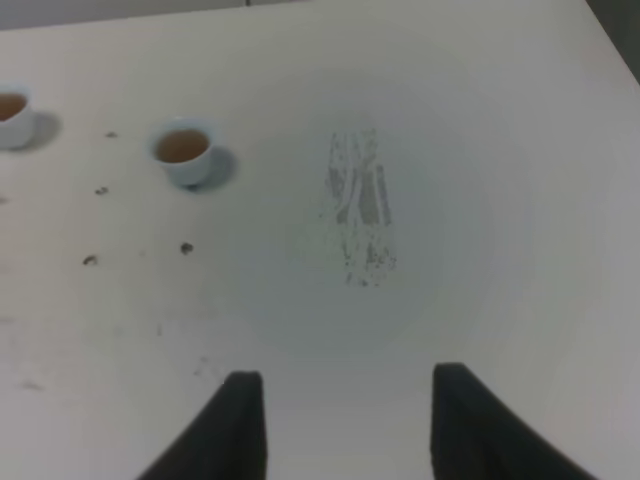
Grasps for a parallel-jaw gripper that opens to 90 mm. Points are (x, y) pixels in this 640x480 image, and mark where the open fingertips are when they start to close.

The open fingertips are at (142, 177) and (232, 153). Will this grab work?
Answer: Yes

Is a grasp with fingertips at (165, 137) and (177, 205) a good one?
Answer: Yes

